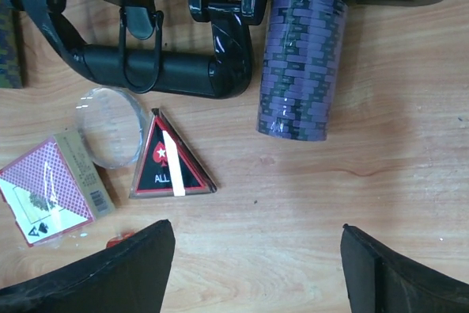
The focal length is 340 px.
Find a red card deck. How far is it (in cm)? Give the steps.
Location: (52, 191)
Edge pixels: (32, 149), (73, 229)
Apparent span = sqrt((73 - 32)^2 + (229 - 149)^2) = 90 px
Physical span: about 6.3 cm
Depth = focal length * physical span / apparent span = 340 * 6.3 / 90 = 23.8 cm
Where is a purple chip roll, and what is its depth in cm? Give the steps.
Location: (302, 66)
Edge pixels: (262, 62), (337, 73)
Apparent span = sqrt((337 - 262)^2 + (73 - 62)^2) = 76 px
Physical span: about 3.8 cm
Depth = focal length * physical span / apparent span = 340 * 3.8 / 76 = 17.0 cm
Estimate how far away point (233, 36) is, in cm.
16.9
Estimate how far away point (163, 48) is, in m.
0.220
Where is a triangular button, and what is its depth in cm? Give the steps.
Location: (168, 158)
Edge pixels: (170, 124), (173, 196)
Apparent span = sqrt((173 - 170)^2 + (196 - 124)^2) = 72 px
Physical span: about 5.0 cm
Depth = focal length * physical span / apparent span = 340 * 5.0 / 72 = 23.6 cm
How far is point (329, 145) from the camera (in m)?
0.205
